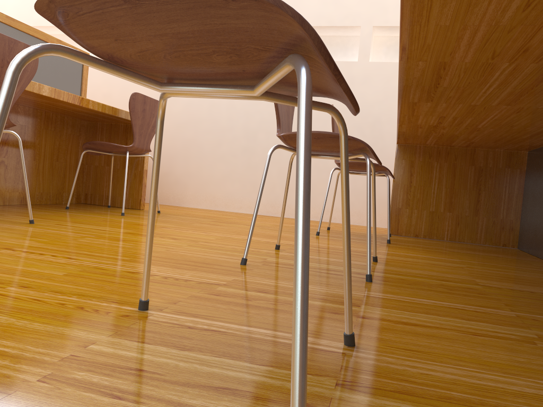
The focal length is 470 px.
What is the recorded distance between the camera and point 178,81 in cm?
58

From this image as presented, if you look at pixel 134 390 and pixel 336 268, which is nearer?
pixel 134 390

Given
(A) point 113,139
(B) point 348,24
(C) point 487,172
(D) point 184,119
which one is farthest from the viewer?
(D) point 184,119

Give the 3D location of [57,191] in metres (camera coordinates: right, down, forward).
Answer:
(-1.35, -0.08, 2.96)

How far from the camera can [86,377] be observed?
54cm

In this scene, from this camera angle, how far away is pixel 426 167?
282 cm

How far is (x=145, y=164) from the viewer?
3093 mm

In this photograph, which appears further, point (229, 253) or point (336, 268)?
point (229, 253)

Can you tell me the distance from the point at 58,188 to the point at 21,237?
62.4 inches

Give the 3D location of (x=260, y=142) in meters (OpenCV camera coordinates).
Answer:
(-0.09, -0.47, 3.68)

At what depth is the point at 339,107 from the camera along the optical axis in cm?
352

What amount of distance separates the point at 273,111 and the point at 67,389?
129 inches

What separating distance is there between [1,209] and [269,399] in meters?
2.28

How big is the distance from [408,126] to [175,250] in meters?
1.23

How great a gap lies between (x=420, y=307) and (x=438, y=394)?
0.47 metres

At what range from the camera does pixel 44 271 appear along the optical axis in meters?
1.06

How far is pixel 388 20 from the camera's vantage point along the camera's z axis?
3417mm

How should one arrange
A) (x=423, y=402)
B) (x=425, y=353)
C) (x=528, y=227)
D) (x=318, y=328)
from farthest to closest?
1. (x=528, y=227)
2. (x=318, y=328)
3. (x=425, y=353)
4. (x=423, y=402)

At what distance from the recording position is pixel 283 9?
0.37 meters

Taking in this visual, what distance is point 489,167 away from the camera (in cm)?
273

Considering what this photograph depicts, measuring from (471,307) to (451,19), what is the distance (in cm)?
63

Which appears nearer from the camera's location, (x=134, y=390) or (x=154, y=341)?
(x=134, y=390)

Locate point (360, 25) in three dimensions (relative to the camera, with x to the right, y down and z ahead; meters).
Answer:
(0.66, -1.31, 3.47)
